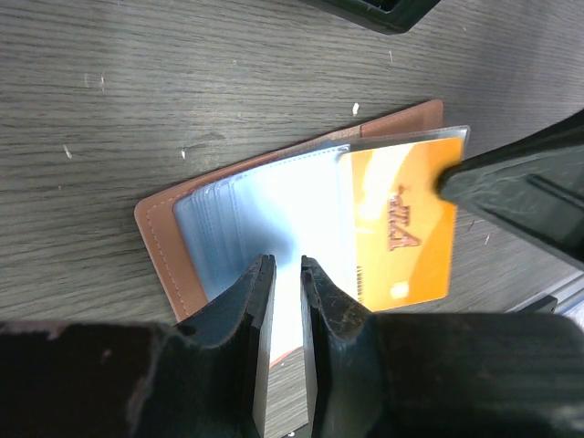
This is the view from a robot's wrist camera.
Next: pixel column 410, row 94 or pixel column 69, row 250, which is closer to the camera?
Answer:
pixel column 69, row 250
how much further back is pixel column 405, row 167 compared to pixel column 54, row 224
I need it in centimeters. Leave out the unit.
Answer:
4.6
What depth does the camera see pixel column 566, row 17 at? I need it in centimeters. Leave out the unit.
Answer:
23.7
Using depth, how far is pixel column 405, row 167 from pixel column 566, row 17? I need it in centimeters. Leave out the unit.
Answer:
19.3
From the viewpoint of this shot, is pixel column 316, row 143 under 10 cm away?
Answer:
Nope
